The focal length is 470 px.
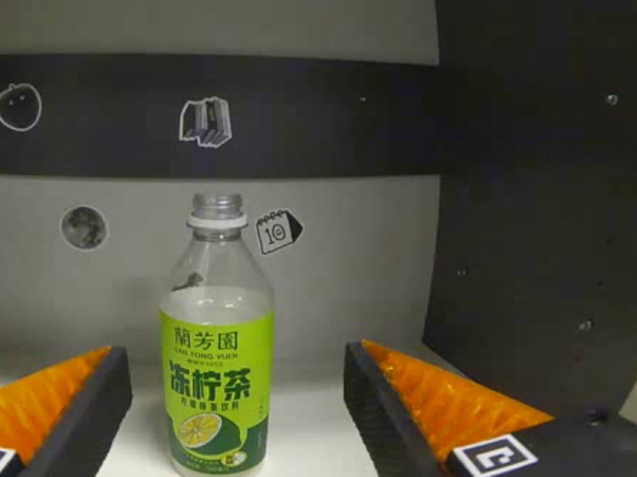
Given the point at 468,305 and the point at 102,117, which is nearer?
the point at 102,117

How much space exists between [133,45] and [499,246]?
1.261 feet

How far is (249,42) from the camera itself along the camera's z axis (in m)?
0.38

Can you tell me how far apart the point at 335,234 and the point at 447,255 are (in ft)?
0.40

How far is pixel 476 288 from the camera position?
424mm

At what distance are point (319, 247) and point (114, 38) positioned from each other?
11.76 inches

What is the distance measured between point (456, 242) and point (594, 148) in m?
0.20

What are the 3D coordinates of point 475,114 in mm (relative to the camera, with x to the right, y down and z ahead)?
(151, -123, 401)

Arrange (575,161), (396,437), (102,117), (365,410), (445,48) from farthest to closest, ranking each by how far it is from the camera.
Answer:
(445,48)
(102,117)
(575,161)
(365,410)
(396,437)

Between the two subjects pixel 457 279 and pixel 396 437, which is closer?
pixel 396 437

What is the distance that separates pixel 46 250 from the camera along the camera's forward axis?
0.38 meters

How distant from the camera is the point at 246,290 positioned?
9.45 inches

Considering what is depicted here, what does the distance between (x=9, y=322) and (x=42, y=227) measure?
0.13 meters

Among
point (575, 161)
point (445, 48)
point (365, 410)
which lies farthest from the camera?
point (445, 48)

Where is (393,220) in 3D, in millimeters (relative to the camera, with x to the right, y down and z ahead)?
(77, -19, 471)

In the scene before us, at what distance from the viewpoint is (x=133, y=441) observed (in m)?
0.32

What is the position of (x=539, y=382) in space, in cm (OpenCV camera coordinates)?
(18.1, 14.2, 33.0)

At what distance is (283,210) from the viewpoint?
1.414ft

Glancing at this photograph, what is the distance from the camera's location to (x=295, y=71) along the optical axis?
15.58 inches

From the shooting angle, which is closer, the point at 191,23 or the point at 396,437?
the point at 396,437

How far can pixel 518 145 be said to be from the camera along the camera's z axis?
35.0 cm

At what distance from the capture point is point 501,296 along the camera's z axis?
0.39m

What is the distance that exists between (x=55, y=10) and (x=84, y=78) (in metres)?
0.08
